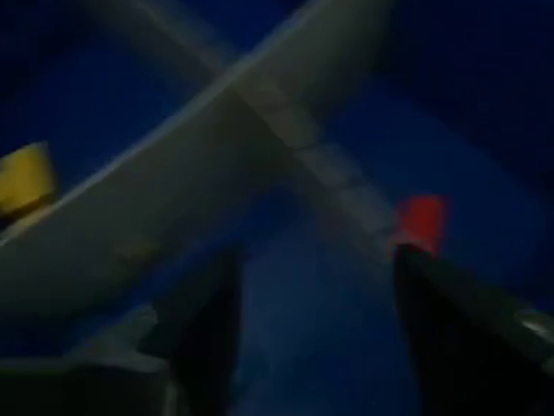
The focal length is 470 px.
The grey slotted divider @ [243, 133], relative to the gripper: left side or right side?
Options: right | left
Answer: left
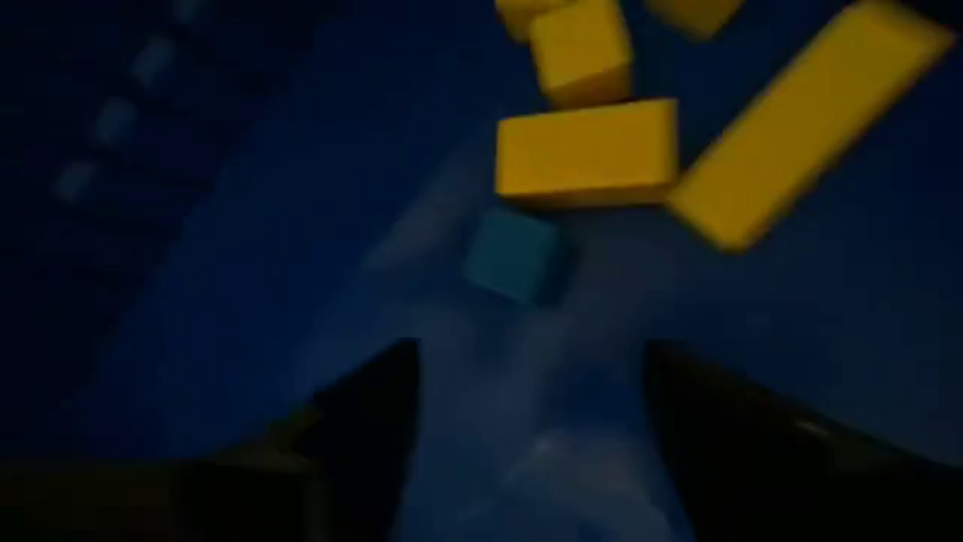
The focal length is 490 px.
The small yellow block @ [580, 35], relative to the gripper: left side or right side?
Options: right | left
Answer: right
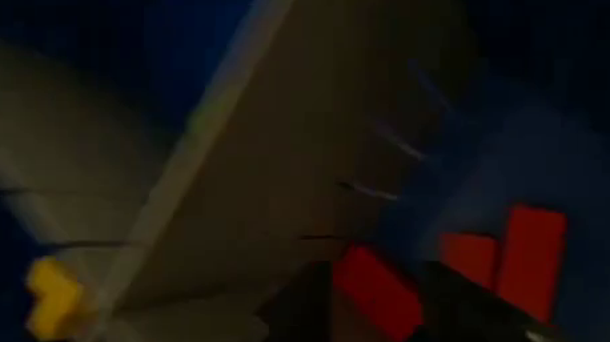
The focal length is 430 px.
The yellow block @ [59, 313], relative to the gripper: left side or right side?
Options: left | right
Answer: left
